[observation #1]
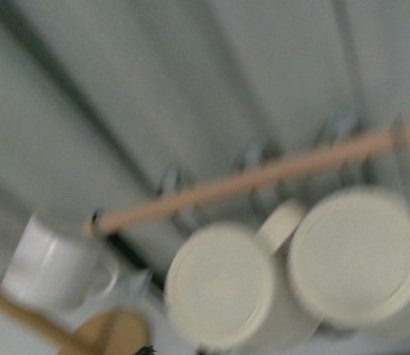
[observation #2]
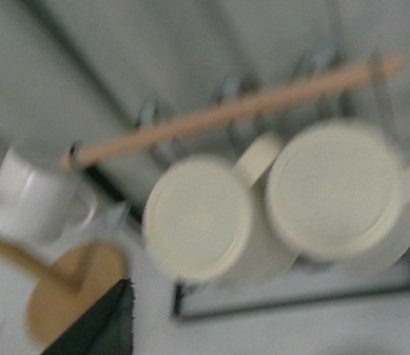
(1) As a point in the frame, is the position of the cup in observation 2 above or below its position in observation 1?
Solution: above
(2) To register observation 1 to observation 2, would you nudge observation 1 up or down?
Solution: up
